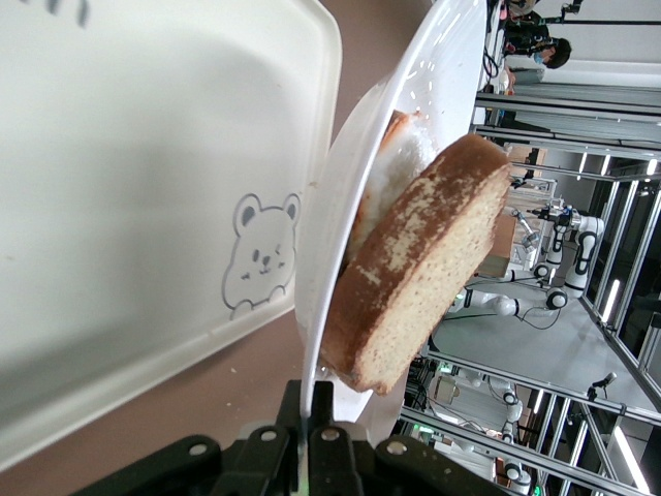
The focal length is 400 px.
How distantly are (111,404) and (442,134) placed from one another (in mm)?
227

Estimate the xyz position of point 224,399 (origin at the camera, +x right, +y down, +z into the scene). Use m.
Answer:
(-0.092, 0.123, 0.335)

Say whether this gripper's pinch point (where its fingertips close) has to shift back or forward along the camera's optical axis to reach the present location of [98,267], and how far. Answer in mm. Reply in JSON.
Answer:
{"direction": "forward", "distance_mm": 35}

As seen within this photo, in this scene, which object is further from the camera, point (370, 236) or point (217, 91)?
point (217, 91)

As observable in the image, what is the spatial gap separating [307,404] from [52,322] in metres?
0.13

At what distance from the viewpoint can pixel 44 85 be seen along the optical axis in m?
0.16

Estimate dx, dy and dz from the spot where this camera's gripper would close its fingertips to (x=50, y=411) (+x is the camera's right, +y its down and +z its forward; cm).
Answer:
(-12.6, 1.4, 2.6)

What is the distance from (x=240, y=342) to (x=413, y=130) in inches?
9.93

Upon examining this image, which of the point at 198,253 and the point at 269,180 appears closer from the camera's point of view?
the point at 198,253

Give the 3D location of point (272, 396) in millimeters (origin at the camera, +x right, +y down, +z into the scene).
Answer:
(-65, 152, 422)

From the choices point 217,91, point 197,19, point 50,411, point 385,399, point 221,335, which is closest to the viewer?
point 50,411

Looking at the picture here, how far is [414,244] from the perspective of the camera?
12.0cm

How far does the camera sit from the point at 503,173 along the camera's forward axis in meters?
0.13

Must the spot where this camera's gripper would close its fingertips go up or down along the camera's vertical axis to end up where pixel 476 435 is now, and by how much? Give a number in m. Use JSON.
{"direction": "down", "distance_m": 0.619}

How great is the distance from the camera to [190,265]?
0.26 meters

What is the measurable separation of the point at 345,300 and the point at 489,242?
3.20 inches

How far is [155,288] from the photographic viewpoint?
237mm

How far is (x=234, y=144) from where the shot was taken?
27.6cm

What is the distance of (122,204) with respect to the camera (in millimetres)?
204

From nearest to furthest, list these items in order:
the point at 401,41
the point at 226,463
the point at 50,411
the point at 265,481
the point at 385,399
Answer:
the point at 265,481, the point at 226,463, the point at 50,411, the point at 401,41, the point at 385,399

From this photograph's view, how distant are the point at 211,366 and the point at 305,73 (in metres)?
0.25

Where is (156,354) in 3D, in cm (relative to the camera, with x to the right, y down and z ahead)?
(-11.1, 6.4, 24.9)

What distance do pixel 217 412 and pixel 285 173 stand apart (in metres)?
0.21

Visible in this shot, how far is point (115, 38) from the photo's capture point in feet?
0.60

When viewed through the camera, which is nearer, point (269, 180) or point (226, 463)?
point (226, 463)

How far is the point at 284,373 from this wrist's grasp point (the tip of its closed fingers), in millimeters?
286

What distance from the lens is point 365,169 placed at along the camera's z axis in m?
0.10
